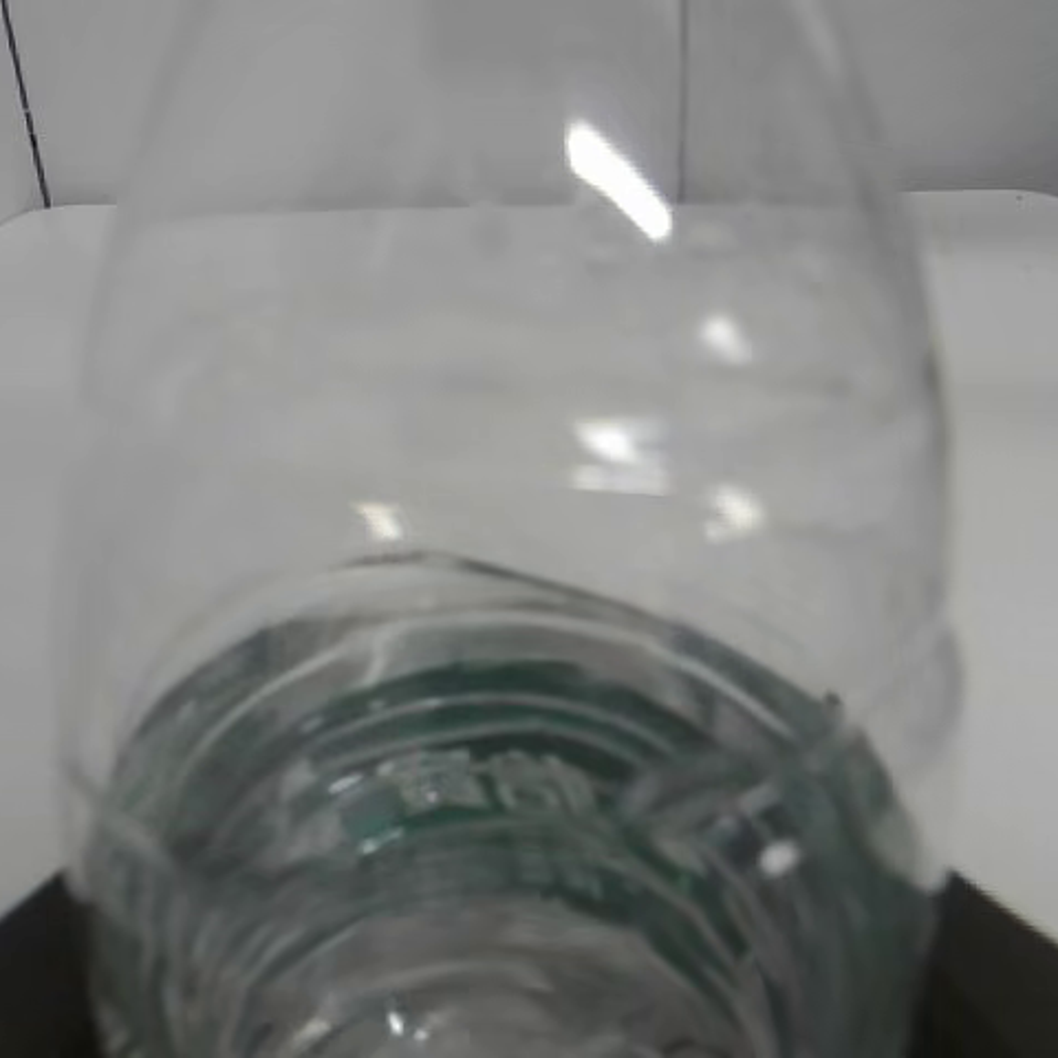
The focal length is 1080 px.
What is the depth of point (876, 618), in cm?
25.5
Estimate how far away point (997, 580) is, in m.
0.269
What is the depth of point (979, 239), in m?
0.531
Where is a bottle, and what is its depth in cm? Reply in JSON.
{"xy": [514, 439], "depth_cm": 34.4}
